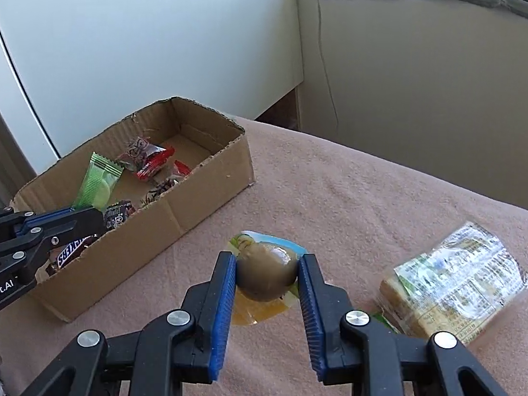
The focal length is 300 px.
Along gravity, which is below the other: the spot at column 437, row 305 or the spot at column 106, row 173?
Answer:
spot at column 437, row 305
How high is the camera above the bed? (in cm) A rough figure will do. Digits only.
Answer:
21
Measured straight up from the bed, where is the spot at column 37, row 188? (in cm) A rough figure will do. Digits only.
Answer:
5
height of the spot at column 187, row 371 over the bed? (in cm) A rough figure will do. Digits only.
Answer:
14
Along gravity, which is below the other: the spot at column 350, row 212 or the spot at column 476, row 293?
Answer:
spot at column 350, row 212
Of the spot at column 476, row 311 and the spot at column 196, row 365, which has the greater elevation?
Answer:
spot at column 196, row 365
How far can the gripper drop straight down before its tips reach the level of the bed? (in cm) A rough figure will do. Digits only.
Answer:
10
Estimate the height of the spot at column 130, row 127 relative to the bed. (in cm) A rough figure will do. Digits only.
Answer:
5
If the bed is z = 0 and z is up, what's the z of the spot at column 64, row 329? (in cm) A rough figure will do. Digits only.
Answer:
0
